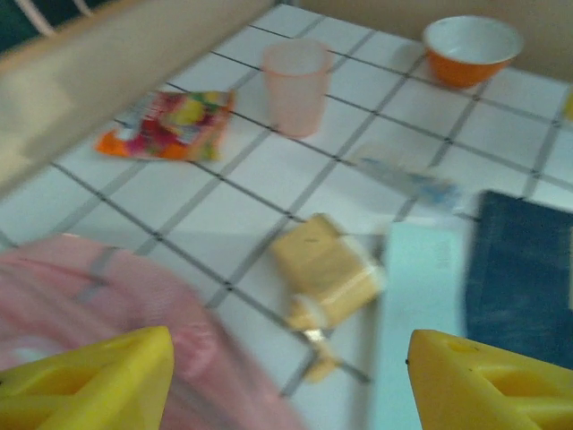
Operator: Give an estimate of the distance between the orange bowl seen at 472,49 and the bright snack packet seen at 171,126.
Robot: 0.430 metres
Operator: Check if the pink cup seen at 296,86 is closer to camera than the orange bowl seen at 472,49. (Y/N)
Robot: Y
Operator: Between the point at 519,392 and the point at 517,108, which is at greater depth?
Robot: The point at 517,108
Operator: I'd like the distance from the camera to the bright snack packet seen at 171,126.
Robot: 0.425 metres
